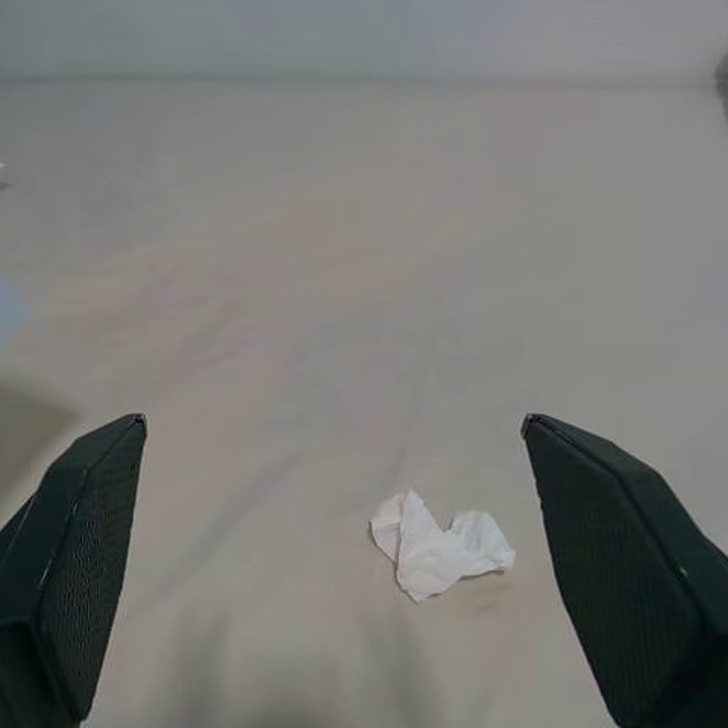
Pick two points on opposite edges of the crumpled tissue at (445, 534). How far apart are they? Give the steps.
Physical size: about 5.8 cm
Opposite edges: (386, 556), (493, 517)
Apparent size = sqrt((493 - 386)^2 + (556 - 517)^2) = 114 px
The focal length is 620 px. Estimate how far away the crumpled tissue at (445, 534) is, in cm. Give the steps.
Depth = focal length * physical size / apparent size = 620 * 5.8 / 114 = 31.5 cm
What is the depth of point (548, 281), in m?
0.48
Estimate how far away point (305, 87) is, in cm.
86.6
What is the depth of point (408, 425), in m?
0.38
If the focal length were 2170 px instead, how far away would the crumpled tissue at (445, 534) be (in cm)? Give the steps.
Depth = focal length * physical size / apparent size = 2170 * 5.8 / 114 = 110.4 cm
